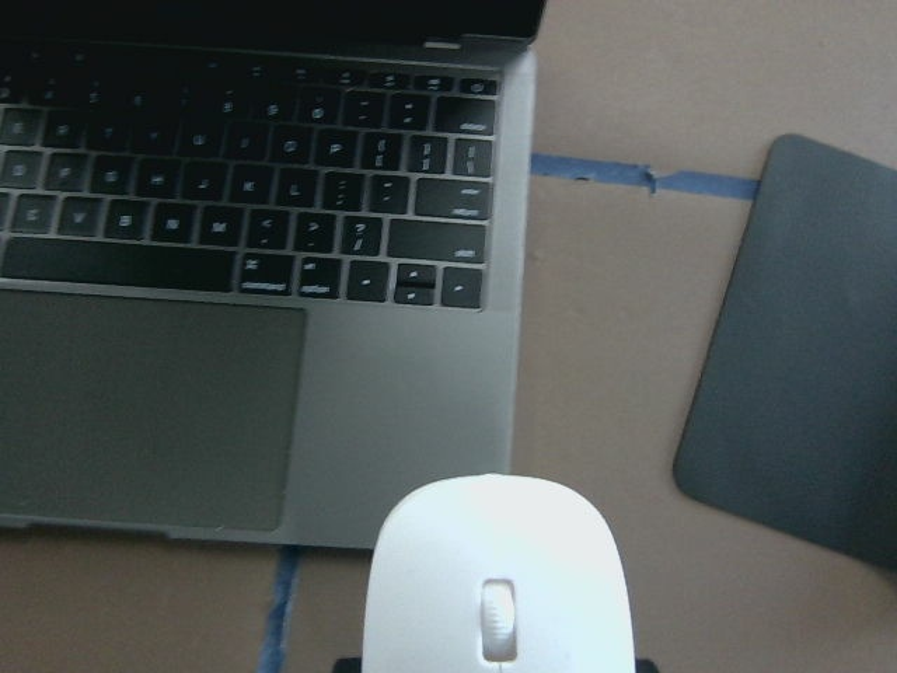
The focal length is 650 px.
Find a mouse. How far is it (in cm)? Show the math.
Location: (456, 578)
Opposite edges: (370, 573), (622, 573)
Size in pixels = 622 - 370 = 252 px
Real size ≈ 5.5 cm
Distance = focal length × real size / size in pixels = 650 × 5.5 / 252 = 14.2 cm
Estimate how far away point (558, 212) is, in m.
0.285
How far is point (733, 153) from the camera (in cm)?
29.6
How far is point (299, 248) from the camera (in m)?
0.262
